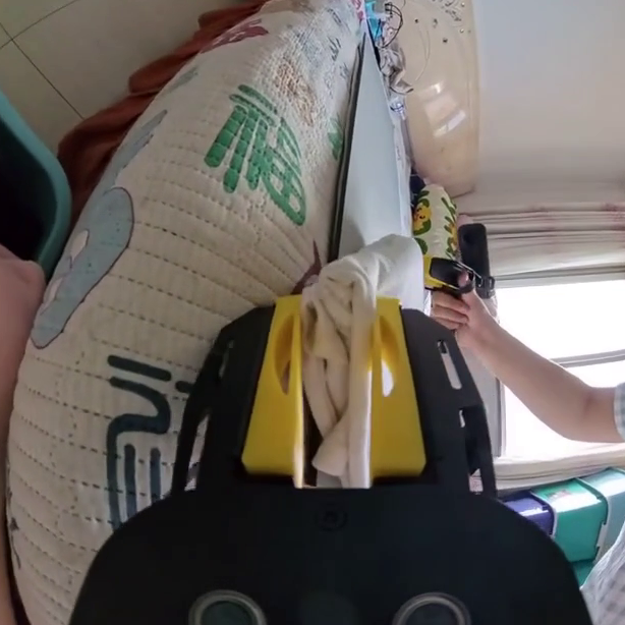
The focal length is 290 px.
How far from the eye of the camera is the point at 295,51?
0.290 m

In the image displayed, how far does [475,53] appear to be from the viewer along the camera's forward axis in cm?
130.0

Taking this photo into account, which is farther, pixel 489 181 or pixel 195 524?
pixel 489 181

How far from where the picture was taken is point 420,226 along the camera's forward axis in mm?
1863

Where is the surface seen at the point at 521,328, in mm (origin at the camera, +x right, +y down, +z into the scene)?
(2014, 182, 2307)

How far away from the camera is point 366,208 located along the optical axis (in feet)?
1.516

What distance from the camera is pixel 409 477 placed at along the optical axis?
0.202ft

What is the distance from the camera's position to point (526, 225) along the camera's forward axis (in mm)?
2183

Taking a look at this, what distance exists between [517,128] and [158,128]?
2.961 metres

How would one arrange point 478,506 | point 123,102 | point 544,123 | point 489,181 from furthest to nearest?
point 489,181 > point 544,123 > point 123,102 > point 478,506

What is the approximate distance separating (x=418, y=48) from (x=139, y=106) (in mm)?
2009

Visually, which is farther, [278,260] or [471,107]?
[471,107]

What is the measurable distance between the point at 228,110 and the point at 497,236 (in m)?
2.842

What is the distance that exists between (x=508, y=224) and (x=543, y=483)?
229.3 cm

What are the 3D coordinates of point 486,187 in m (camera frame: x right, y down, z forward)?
(1.857, -1.332, 2.532)

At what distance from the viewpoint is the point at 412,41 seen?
49.75 inches

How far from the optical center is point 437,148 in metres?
2.131

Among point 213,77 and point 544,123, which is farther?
point 544,123

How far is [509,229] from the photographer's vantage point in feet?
7.393

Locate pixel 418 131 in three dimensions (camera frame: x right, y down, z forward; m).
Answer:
(0.863, -1.496, 1.970)

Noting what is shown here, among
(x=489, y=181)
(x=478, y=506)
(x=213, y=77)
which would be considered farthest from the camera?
(x=489, y=181)

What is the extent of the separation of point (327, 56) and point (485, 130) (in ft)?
8.042

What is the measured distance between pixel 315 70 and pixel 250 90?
0.202 meters
